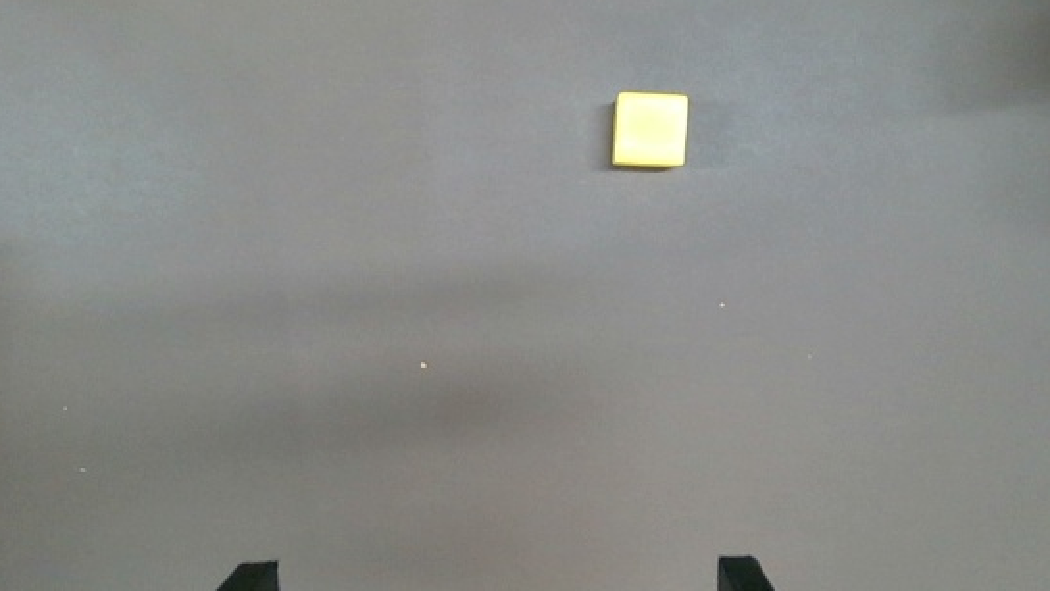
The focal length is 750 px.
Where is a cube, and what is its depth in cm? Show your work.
Position in the image: (652, 131)
Opposite edges: (647, 171), (651, 94)
Span in pixels = sqrt((651 - 647)^2 + (171 - 94)^2) = 77 px
True span ≈ 5.3 cm
Depth = focal length * true span / span in pixels = 750 * 5.3 / 77 = 51.6 cm
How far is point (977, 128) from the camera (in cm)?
56.0
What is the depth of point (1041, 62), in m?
0.550
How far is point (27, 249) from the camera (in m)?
0.613
